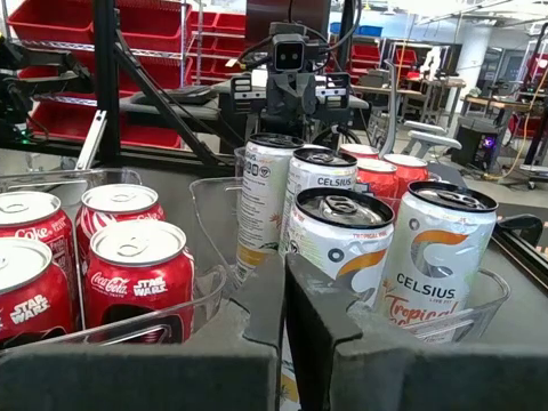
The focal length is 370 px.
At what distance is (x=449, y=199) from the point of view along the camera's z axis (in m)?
0.263

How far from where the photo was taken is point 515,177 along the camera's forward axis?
4011 millimetres

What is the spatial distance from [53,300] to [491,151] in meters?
4.636

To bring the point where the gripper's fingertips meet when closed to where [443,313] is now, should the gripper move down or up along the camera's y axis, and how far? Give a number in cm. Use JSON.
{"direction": "down", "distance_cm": 5.8}

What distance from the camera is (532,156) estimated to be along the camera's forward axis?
405.3cm

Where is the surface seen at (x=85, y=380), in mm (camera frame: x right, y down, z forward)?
(-18, 17, 33)

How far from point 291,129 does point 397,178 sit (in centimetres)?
17.1

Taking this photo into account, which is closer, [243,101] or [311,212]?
[311,212]

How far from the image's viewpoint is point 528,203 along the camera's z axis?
3404 millimetres

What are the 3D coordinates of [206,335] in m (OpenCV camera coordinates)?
(-0.011, 0.021, 0.060)

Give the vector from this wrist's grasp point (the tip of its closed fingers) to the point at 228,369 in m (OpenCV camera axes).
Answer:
(-0.006, -0.004, -0.076)

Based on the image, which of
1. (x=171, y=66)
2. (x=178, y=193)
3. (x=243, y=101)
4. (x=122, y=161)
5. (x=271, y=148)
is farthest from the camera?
(x=171, y=66)

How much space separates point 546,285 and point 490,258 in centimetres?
8.0

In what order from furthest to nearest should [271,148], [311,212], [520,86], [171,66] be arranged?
[520,86]
[171,66]
[271,148]
[311,212]

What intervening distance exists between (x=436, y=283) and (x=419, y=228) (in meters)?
0.040

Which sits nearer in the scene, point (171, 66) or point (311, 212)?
point (311, 212)

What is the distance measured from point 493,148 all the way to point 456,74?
0.961m

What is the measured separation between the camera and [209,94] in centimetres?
143.9

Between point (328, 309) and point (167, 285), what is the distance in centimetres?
15.1

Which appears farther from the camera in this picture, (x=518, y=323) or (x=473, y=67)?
(x=473, y=67)

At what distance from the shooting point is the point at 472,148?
416.1 cm

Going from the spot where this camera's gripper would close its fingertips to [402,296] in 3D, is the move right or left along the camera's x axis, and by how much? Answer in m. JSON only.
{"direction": "right", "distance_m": 0.090}

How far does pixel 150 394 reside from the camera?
0.112ft

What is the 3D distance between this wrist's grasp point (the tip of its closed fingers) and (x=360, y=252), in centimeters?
10.0

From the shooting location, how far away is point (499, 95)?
165.95 inches

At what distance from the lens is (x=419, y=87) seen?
4.317m

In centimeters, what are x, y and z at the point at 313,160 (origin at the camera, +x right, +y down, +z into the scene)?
(2.7, -3.2, 26.2)
